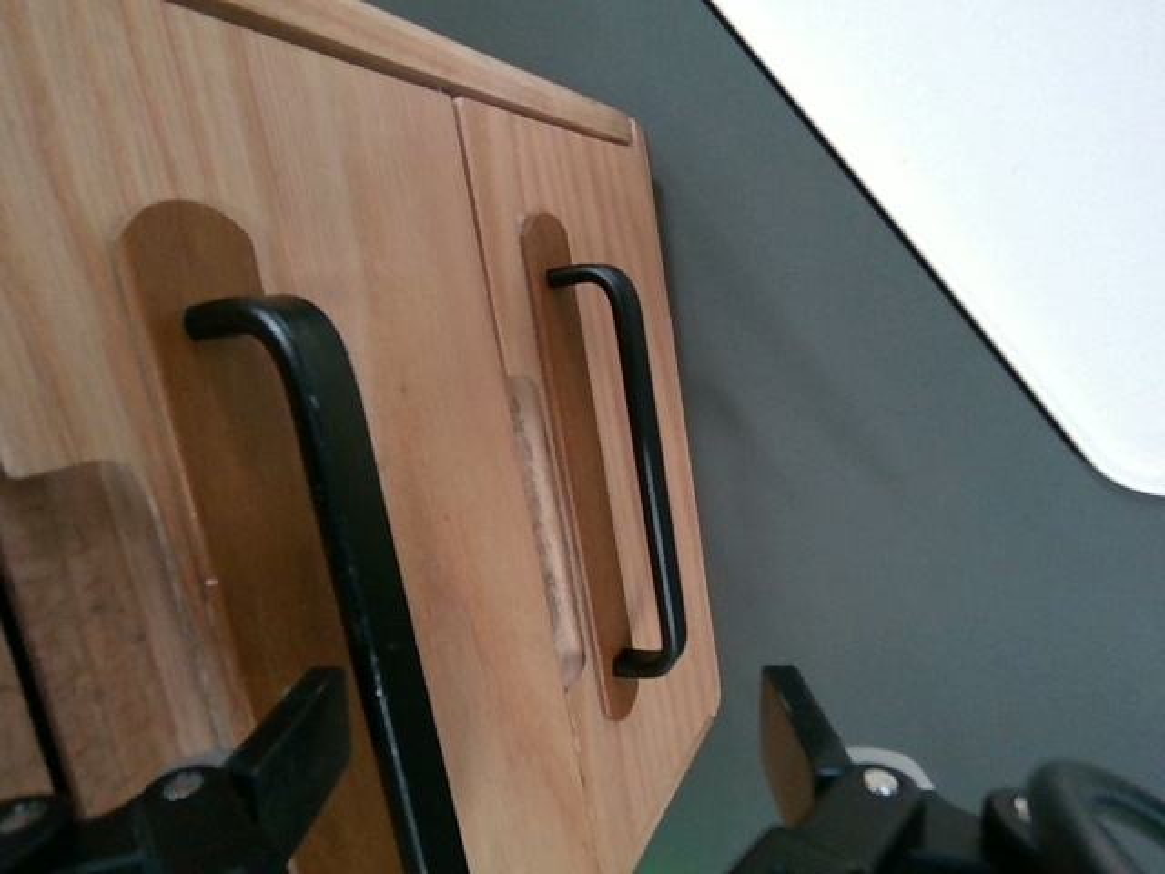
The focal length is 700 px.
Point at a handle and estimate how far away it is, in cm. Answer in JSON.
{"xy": [310, 354], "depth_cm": 13.0}
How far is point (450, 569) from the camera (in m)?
0.21
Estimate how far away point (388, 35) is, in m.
0.21
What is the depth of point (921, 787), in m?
0.10
